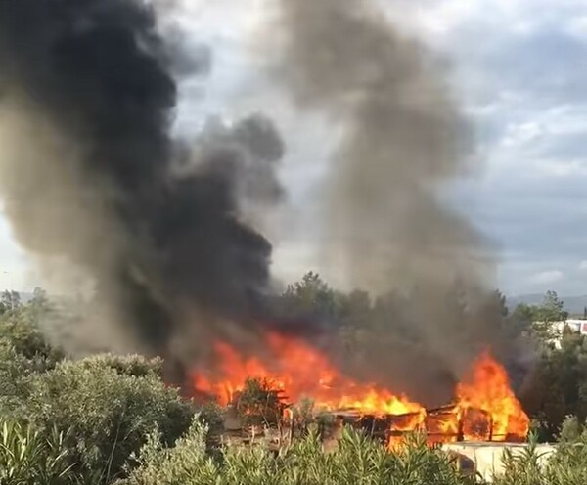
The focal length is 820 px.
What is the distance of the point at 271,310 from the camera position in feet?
163

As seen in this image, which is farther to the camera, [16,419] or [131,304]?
[131,304]

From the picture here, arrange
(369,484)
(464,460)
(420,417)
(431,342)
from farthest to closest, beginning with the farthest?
(431,342), (420,417), (464,460), (369,484)

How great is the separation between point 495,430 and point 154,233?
21490 millimetres

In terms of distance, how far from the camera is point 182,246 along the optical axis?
154 feet

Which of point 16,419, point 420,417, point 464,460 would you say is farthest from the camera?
point 420,417

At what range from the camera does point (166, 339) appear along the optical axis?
4469 centimetres

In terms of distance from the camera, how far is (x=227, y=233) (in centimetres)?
4894

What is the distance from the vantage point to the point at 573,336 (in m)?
64.5

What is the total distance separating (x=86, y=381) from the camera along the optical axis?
22344 millimetres

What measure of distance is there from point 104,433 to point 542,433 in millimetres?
29124

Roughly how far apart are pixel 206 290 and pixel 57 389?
24.4 m

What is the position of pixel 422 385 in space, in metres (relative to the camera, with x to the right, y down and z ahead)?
(7.02, 7.82, 44.50)

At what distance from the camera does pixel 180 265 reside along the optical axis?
4662cm

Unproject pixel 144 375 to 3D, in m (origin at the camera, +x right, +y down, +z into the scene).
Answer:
(-5.50, 4.93, 30.08)

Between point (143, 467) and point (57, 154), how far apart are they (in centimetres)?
3040

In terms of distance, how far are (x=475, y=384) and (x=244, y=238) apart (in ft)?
53.0

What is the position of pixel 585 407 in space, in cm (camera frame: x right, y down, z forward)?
(1687, 952, 4709)

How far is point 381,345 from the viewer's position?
48531mm

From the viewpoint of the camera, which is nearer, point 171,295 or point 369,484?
point 369,484

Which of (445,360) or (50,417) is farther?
(445,360)

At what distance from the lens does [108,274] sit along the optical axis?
45469 mm

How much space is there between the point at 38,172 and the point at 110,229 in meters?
5.28
